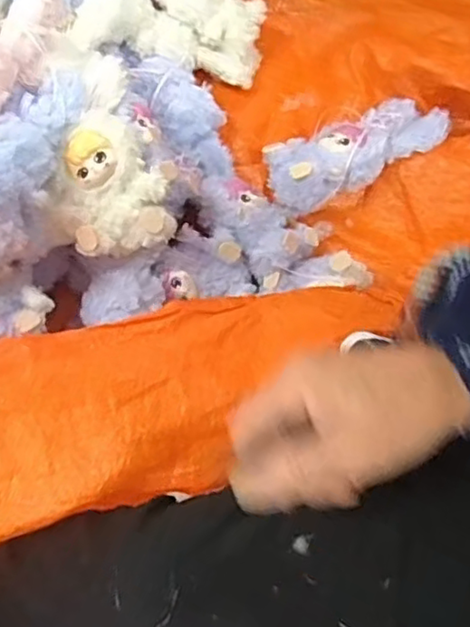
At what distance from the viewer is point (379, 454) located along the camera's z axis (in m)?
0.29

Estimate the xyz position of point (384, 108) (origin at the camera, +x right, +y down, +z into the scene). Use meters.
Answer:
(0.189, -0.261, 0.823)

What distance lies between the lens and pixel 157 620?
0.34 metres

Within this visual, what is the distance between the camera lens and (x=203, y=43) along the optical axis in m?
0.83

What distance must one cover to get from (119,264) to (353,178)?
0.30 m

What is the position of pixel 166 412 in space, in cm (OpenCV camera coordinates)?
(-4.6, 6.6, 42.6)

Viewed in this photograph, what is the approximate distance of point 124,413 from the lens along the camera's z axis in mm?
415

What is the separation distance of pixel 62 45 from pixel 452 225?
19.57 inches

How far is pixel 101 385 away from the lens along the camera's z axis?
41.4cm

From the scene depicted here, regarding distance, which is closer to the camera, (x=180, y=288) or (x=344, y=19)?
(x=180, y=288)

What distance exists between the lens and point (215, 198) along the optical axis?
0.75m

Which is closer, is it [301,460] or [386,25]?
[301,460]

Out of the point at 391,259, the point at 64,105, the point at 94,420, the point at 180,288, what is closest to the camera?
the point at 94,420

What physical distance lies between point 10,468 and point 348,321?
0.27 m

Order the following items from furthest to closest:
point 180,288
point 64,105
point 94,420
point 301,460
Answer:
point 180,288 > point 64,105 > point 94,420 > point 301,460

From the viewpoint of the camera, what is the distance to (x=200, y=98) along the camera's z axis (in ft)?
2.63

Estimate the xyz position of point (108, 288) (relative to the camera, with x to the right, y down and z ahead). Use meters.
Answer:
(-0.137, -0.027, 0.684)

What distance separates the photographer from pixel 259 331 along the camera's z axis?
51.1 cm

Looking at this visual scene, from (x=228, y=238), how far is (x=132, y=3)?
1.077 ft

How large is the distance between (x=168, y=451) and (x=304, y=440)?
16.8 centimetres

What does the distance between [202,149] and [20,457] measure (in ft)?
1.66

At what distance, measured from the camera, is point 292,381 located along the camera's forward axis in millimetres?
298
